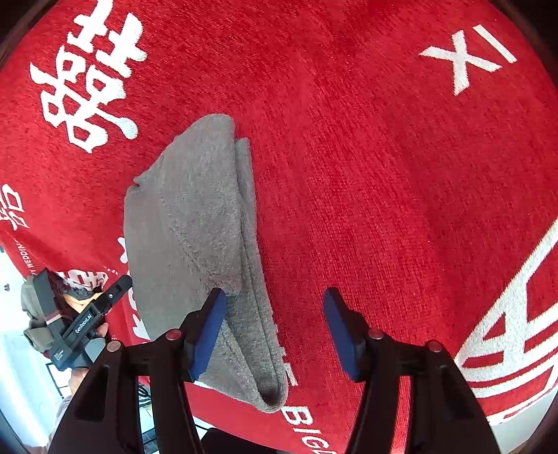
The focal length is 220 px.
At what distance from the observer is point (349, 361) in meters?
0.073

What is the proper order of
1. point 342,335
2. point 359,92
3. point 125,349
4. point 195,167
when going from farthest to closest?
point 195,167
point 359,92
point 342,335
point 125,349

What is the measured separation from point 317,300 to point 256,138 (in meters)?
0.145

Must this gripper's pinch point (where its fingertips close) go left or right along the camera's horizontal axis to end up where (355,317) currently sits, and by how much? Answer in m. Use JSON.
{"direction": "right", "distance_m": 0.036}

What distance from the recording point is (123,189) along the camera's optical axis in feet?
0.908

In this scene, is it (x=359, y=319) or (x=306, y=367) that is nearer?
(x=359, y=319)

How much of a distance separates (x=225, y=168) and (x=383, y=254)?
0.133 m

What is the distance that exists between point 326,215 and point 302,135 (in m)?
0.067

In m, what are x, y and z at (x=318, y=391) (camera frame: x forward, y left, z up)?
(0.141, -0.036, -0.129)

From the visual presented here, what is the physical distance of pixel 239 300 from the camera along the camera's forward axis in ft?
0.483

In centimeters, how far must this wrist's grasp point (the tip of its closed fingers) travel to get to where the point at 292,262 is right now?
3.4

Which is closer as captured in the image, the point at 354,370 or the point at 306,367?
the point at 354,370

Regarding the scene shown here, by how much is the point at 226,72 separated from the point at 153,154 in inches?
5.66

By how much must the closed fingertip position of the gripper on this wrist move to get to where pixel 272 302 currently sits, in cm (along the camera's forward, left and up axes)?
(3.4, 0.3, -1.6)

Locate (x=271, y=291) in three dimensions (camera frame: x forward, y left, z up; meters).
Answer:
(0.164, 0.003, -0.044)

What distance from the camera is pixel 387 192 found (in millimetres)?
128

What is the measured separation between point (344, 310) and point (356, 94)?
0.505ft

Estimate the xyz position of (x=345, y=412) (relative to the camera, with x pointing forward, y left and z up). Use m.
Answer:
(0.128, -0.059, -0.150)

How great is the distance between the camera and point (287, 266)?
6.23 inches

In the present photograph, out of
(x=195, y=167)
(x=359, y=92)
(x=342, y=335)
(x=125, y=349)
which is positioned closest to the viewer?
(x=125, y=349)

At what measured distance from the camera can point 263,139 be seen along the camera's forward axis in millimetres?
174

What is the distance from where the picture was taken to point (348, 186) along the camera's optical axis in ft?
0.461

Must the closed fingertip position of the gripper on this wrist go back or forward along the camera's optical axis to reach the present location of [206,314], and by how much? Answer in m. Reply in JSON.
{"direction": "back", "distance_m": 0.037}

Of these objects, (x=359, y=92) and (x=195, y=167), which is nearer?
(x=359, y=92)

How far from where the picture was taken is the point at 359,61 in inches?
4.77

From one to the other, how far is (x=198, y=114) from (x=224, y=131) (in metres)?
0.074

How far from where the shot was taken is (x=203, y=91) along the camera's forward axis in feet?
0.582
